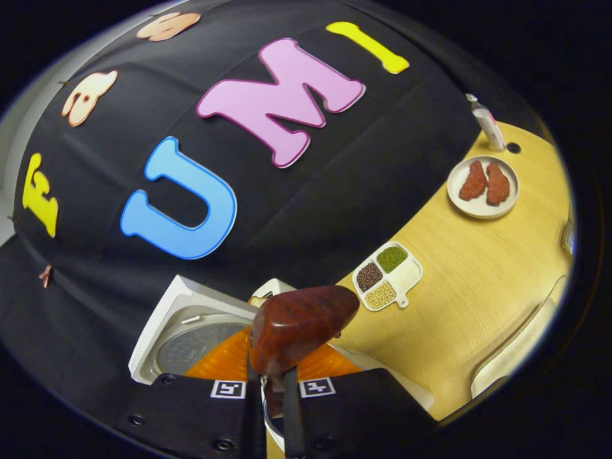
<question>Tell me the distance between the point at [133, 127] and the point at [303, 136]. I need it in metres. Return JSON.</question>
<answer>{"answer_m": 0.435}</answer>
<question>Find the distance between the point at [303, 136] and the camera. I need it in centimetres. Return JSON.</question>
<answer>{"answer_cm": 43.6}</answer>
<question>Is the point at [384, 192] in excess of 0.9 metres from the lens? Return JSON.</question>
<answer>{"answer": false}</answer>
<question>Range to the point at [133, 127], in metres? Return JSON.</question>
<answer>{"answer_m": 0.302}</answer>
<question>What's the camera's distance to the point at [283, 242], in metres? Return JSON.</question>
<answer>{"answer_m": 0.545}</answer>
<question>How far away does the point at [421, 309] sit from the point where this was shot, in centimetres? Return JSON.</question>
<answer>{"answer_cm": 33.4}</answer>
